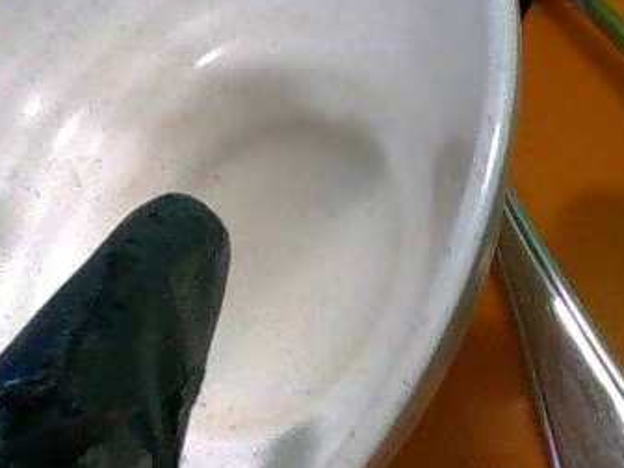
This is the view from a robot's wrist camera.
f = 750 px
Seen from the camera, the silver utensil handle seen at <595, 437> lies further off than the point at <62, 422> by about 5.5 cm.
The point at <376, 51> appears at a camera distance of 15.7 cm.
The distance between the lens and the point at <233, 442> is 16.1 cm.
